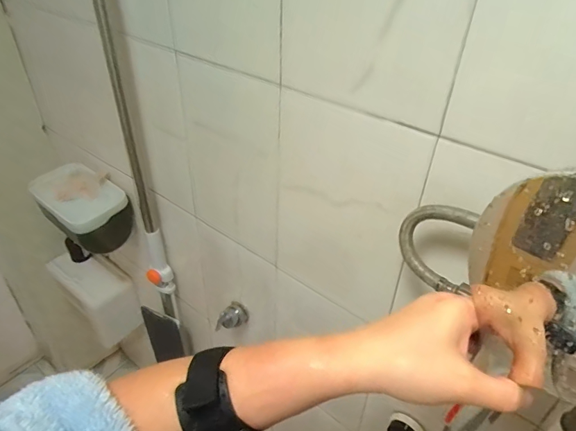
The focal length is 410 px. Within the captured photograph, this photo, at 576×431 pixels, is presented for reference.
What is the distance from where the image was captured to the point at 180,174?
752 millimetres

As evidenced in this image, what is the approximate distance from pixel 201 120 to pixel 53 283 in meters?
0.945

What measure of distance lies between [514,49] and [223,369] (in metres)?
0.331

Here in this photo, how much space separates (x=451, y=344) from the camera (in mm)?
256

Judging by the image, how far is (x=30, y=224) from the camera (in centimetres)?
110.8

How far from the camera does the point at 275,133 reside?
1.791ft

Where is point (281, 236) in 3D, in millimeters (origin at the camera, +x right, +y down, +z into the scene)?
(-10, 32, 631)

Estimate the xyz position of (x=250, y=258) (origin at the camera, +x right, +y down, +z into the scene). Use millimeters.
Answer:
(-67, 76, 735)

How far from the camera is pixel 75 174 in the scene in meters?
0.926

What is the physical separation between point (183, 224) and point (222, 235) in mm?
111

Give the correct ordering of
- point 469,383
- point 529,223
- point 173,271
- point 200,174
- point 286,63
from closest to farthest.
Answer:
point 469,383
point 529,223
point 286,63
point 200,174
point 173,271

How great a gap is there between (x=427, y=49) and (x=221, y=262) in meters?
0.550

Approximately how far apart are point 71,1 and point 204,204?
692mm

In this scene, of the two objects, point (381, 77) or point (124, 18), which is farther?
point (124, 18)

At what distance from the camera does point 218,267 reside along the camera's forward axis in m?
0.814

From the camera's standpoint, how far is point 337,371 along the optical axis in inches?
10.18

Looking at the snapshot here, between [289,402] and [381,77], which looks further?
[381,77]

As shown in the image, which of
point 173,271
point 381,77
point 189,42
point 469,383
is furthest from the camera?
point 173,271

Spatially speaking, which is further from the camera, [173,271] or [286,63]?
[173,271]

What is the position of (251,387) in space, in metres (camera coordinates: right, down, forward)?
(-0.023, 0.109, 0.263)

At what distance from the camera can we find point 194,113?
0.663 metres

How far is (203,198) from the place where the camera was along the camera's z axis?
0.740 m

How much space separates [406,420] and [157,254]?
58.1 centimetres
